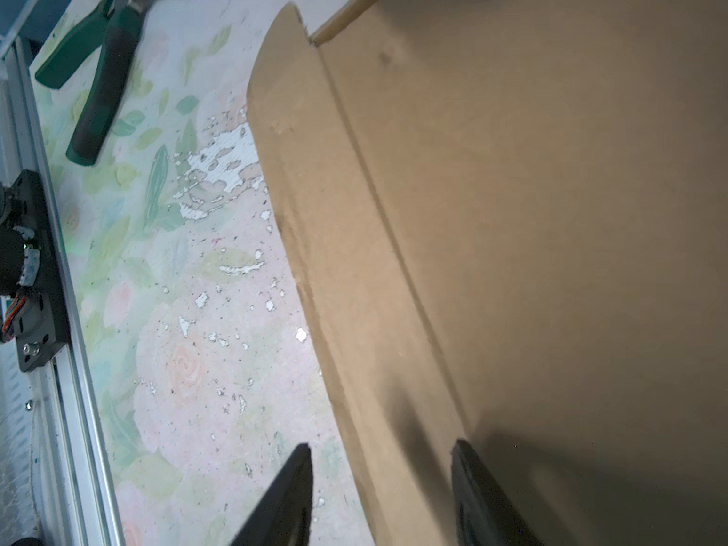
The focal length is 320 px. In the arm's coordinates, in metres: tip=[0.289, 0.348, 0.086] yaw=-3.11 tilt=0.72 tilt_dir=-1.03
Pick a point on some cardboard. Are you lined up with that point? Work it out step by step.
Cardboard: pixel (540, 158)
Where the gripper would land, going straight down: (405, 428)
Offset right in the picture ≈ 0.051 m
Offset up in the picture ≈ 0.084 m
Picture right, in the arm's axes = (cos(yaw), sin(yaw)) = (cos(-3.11), sin(-3.11)) = (-1.000, -0.032)
Picture up, in the arm's axes = (-sin(yaw), cos(yaw)) = (0.032, -1.000)
Move = offset right × picture right + offset up × picture up = 0.051 × (-1.000, -0.032) + 0.084 × (0.032, -1.000) = (-0.048, -0.086) m
Goal = tip + move = (0.289, 0.348) + (-0.048, -0.086) = (0.241, 0.262) m
Length of the move = √((-0.048)² + (-0.086)²) = 0.098 m
Lined up (within 0.02 m)? 0.098 ≥ 0.02, so no
